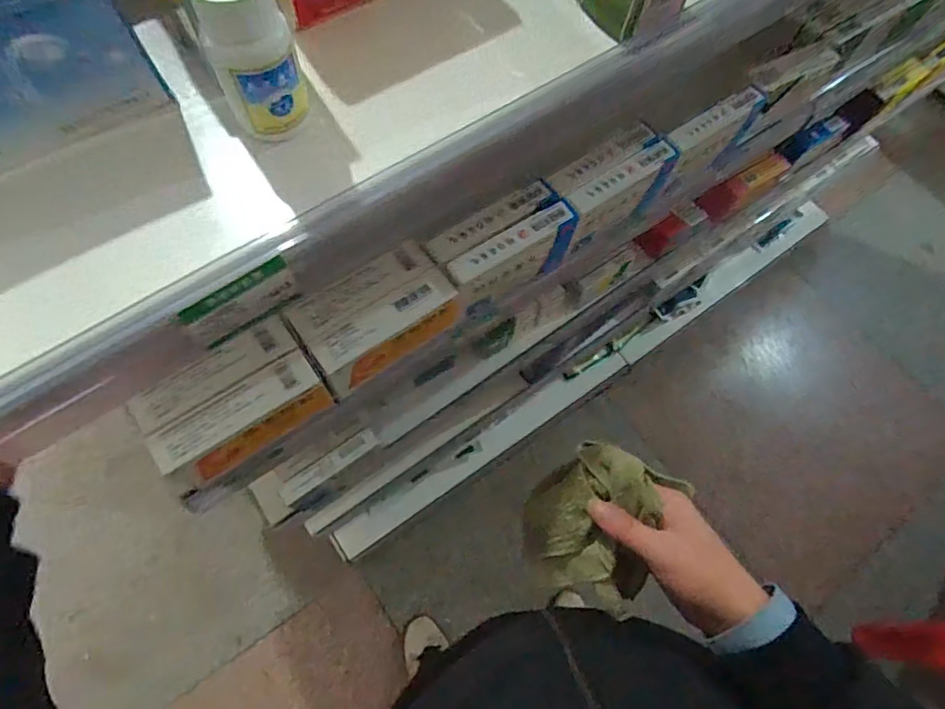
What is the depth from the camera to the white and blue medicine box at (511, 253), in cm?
51.5
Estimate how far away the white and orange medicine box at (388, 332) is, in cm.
48.3
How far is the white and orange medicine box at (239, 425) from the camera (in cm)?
44.6
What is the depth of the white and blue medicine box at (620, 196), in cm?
55.4
